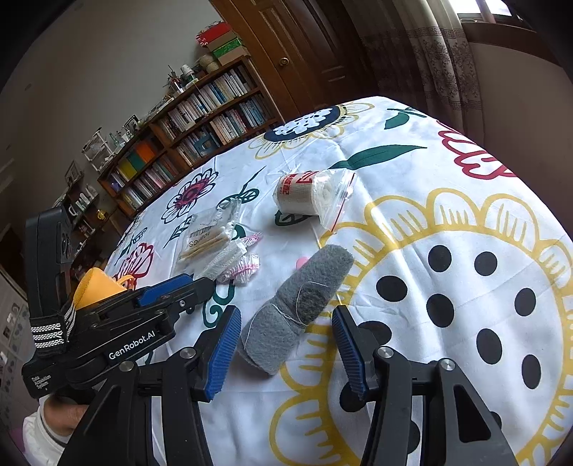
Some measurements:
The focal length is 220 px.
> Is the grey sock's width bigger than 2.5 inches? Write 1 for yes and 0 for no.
0
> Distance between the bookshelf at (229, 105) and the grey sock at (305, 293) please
60.1 inches
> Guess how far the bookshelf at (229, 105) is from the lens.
47.3 inches
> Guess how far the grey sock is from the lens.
4.9 inches
